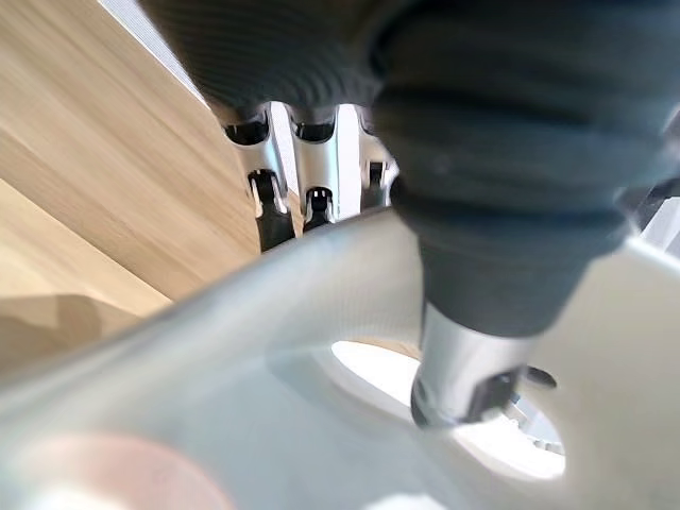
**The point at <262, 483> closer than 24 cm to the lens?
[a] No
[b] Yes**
b

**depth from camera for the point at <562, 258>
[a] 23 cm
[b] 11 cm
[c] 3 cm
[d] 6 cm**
d

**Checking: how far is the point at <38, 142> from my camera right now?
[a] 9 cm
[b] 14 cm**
a

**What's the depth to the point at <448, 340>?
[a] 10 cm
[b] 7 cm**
b

